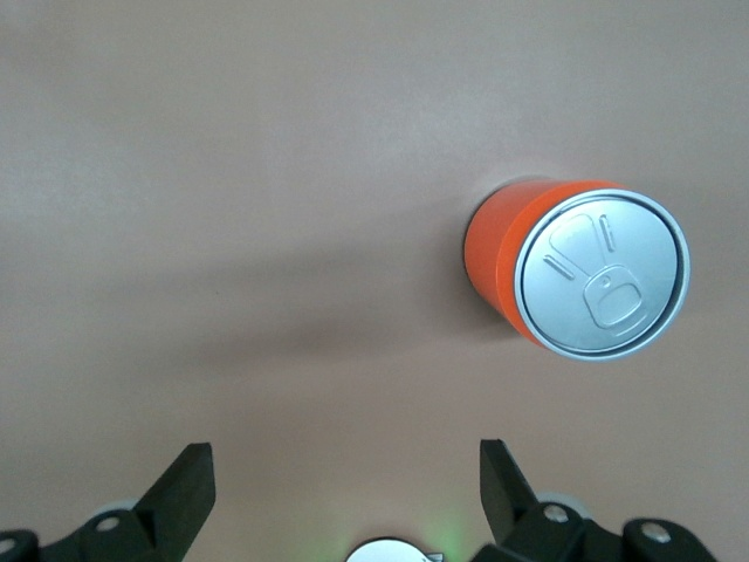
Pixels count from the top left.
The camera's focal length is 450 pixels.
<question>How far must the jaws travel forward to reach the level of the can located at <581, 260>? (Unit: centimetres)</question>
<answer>26.0 centimetres</answer>
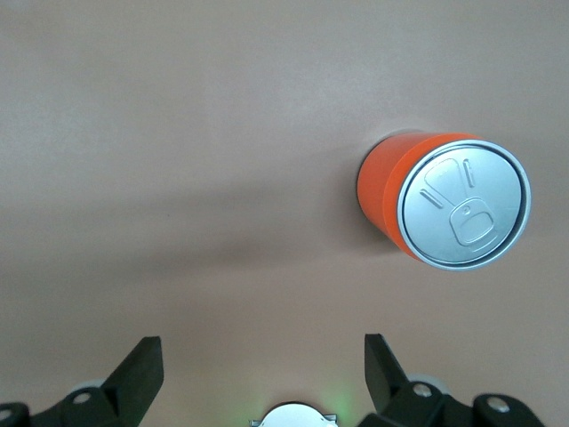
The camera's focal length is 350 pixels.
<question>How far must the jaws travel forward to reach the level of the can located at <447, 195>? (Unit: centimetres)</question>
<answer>26.0 centimetres</answer>
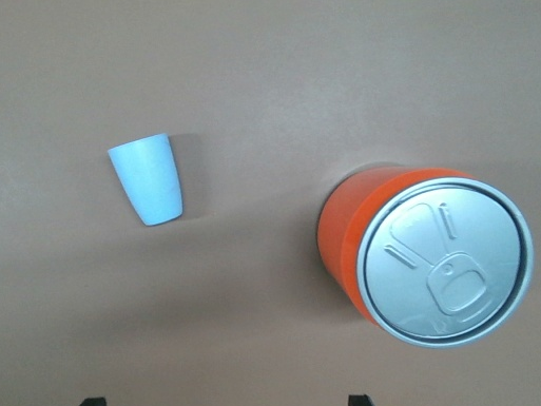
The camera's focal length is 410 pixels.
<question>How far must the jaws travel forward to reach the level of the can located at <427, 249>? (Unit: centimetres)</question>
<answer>21.9 centimetres</answer>
